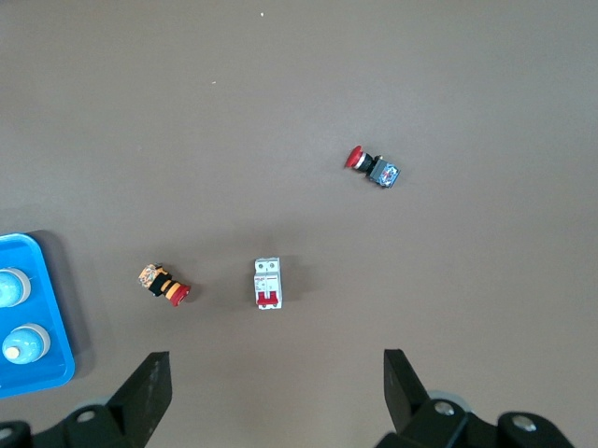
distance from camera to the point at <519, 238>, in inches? The point at <519, 238> sits about 23.4 inches away.
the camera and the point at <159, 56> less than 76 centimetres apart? yes
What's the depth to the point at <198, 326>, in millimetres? Its depth is about 614 millimetres.
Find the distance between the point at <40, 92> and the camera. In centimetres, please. Somewhere near 56.5 centimetres.
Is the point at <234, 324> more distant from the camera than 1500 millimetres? no
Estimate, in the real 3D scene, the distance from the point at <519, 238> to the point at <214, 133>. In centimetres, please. About 52.8 centimetres.
